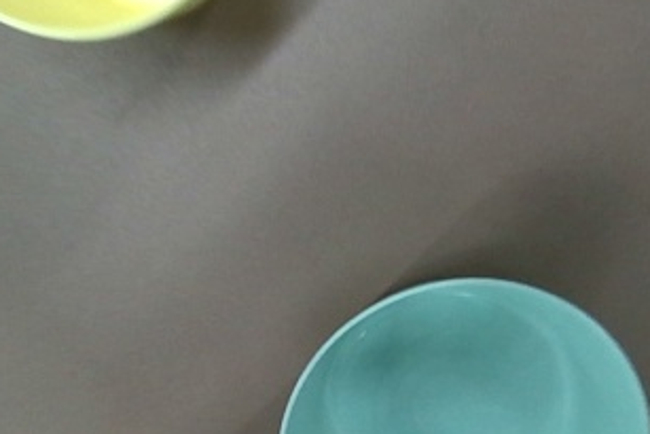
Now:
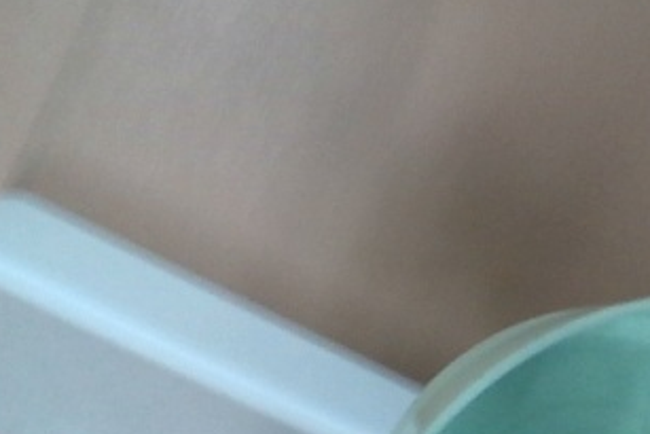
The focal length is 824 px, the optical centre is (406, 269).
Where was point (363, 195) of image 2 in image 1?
out of view
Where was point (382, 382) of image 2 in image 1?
out of view
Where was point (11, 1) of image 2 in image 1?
out of view
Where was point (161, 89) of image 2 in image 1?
out of view
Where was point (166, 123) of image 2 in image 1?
out of view
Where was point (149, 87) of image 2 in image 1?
out of view
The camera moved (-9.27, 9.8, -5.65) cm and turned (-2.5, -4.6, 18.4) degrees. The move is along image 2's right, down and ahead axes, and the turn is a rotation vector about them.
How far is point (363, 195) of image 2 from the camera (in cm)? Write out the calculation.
In image 1: out of view, so can't triangulate
Depth ≈ 35.6 cm
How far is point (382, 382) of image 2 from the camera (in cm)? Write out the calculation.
In image 1: out of view, so can't triangulate
Depth ≈ 36.1 cm
